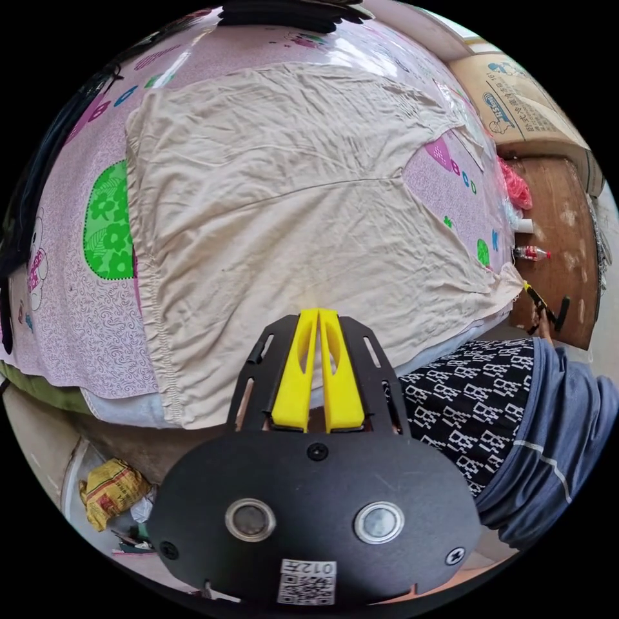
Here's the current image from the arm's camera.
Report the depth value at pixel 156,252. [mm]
The camera is 162 mm from pixel 156,252.
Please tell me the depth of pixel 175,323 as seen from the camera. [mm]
Depth: 184 mm.
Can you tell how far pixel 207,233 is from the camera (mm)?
Its depth is about 178 mm.
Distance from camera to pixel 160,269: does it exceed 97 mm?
Yes.
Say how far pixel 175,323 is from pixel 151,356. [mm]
I get 64 mm.
